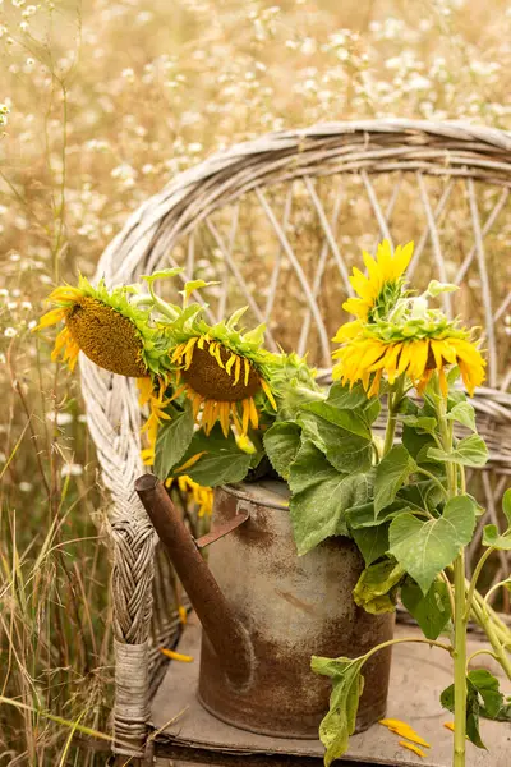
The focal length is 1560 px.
Based on this photo, what's the distance between point <107, 410> and the watering can spout at <199, 582>? Use a full sentence. The vector from point <107, 410> to the watering can spout at <199, 582> has a length of 0.31 meters.
Compute the depth of the rusty watering can in camera coordinates. Use a full sentence. The picture puts the rusty watering can at a depth of 1.98 meters.
i need the depth for the sunflower at <408, 353>
Use a full sentence. The z-distance from the camera to the sunflower at <408, 353> is 1.66 meters.
How far is the rusty watering can at <271, 610> located from the dark brown sunflower center at <106, 338>? Use a full sentence. In the real scene, the rusty watering can at <271, 610> and the dark brown sunflower center at <106, 338> are separated by 0.42 meters, point to point.
Depth reading at the watering can spout? Use a full sentence. Along the camera's viewing axis, the watering can spout is 1.93 meters out.
Less than 1 meter from the camera: is that where the dark brown sunflower center at <106, 338> is? Write 1 for yes and 0 for no. 0
